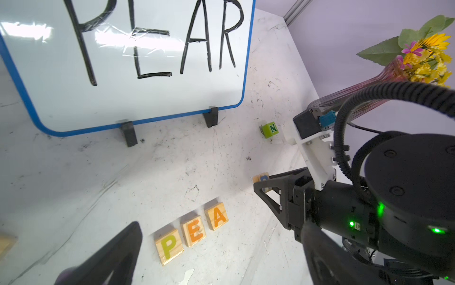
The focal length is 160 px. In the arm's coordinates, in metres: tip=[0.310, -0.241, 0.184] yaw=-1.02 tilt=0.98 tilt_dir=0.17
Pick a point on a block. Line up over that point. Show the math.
Block: at (169, 246)
Going straight down, the gripper lands at: (167, 222)
Offset right in the image ≈ 0.004 m
Offset up in the image ≈ -0.027 m
Image right, in the arm's axes = (cos(yaw), sin(yaw)) = (cos(-1.02), sin(-1.02)) = (0.523, -0.852)
Image up, in the arm's axes = (-sin(yaw), cos(yaw)) = (0.852, 0.523)
Move = offset right × image right + offset up × image up = 0.004 × (0.523, -0.852) + (-0.027) × (0.852, 0.523) = (-0.021, -0.018) m
New position = tip + move = (0.310, -0.241) + (-0.021, -0.018) = (0.289, -0.259) m
Distance to move = √((-0.021)² + (-0.018)²) = 0.028 m
Lined up before moving (within 0.02 m)? 0.028 ≥ 0.02, so no
